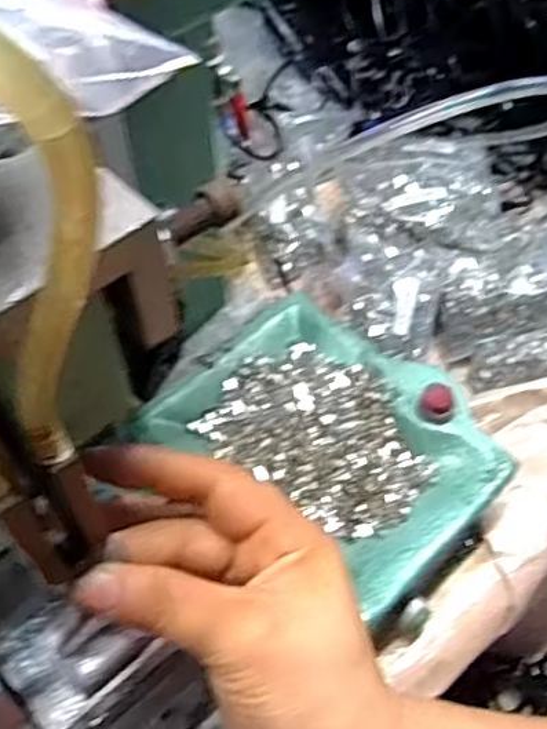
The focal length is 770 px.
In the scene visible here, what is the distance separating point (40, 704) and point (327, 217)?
1.552 ft

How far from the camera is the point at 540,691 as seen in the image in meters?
0.643

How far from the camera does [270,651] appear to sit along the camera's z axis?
23.9cm

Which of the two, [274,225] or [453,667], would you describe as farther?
[274,225]

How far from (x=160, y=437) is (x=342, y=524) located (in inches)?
4.81

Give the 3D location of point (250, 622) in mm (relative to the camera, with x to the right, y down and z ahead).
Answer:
(-7, 84, 243)

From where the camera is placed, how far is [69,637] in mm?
272

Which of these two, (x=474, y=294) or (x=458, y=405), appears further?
(x=474, y=294)

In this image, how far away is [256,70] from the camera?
708 millimetres

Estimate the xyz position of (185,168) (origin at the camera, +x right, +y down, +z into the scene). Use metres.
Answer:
(-0.048, -0.109, 0.464)

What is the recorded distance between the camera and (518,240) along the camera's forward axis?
612 mm

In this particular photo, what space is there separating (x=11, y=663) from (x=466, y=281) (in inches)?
16.70

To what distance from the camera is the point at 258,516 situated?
0.898 ft

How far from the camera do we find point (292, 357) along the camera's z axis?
0.509 meters

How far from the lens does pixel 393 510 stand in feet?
1.434

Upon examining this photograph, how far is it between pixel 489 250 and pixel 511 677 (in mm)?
364

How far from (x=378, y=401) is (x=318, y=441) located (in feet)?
0.151

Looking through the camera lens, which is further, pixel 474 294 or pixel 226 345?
pixel 474 294

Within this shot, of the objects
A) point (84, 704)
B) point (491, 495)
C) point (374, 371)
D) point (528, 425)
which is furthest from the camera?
point (528, 425)

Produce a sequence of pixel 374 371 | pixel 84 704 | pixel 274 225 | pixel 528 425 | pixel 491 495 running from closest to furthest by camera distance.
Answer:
pixel 84 704
pixel 491 495
pixel 374 371
pixel 528 425
pixel 274 225

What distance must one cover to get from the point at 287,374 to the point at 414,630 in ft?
0.584

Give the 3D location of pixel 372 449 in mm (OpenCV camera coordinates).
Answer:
(61, 53, 462)

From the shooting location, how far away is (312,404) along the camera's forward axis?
480 mm
